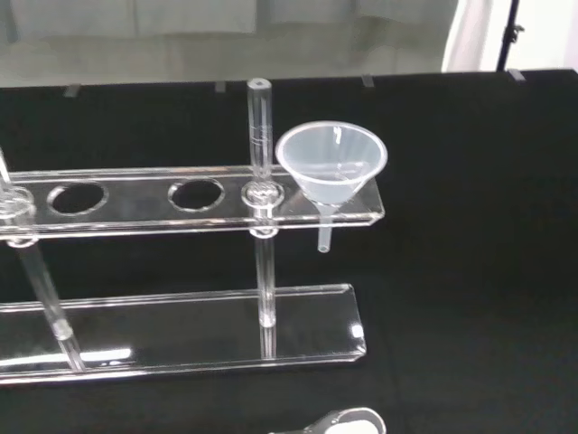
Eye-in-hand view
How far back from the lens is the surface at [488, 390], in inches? 21 inches
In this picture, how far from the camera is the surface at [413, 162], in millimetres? 824 millimetres
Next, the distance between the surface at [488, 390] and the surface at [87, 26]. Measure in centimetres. 95 centimetres
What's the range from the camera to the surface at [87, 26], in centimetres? 106 centimetres
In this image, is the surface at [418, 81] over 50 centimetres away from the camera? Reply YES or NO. YES
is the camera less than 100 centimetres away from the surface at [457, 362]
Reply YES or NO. YES
